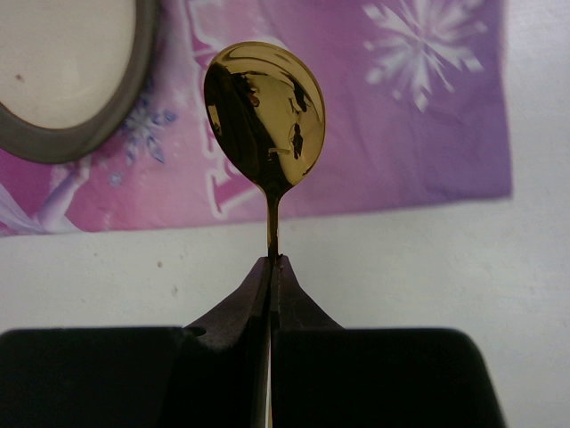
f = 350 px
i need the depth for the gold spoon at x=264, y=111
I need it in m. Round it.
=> 0.12 m
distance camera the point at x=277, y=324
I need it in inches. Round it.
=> 3 in
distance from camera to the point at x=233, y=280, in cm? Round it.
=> 29 cm
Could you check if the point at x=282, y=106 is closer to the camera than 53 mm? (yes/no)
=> no
